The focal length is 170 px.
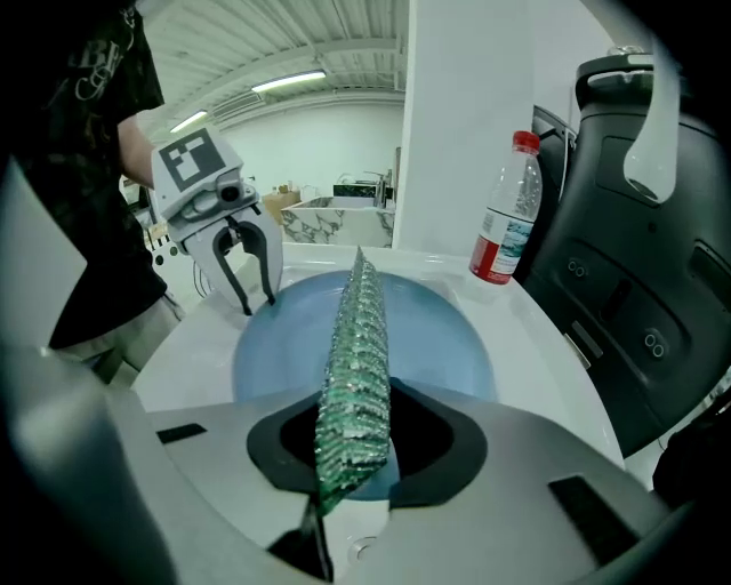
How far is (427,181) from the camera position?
284 millimetres

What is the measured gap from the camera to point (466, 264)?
305 mm

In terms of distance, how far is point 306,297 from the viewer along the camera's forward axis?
0.222m

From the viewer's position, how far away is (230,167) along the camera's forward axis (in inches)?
4.74

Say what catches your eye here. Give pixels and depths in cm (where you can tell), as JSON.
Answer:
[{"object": "plate", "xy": [446, 343], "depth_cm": 18.1}, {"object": "green mesh scrubber", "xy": [360, 365]}]

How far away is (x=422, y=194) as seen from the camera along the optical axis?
301mm

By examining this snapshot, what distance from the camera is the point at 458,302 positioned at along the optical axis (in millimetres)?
232

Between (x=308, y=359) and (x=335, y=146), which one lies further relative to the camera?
(x=335, y=146)

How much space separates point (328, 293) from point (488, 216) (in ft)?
0.780

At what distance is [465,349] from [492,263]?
0.121 metres

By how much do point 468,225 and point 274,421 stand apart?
0.411 metres

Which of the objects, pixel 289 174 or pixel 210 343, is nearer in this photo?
pixel 210 343

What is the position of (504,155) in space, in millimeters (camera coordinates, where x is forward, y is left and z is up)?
(225, -260, 261)

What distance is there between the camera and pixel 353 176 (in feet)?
10.352

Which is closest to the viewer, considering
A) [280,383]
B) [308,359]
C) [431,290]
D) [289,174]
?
[280,383]

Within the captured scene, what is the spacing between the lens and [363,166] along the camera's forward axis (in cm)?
301.5

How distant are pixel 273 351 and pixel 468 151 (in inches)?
17.11

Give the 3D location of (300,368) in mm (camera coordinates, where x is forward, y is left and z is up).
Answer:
(159, 68, -77)
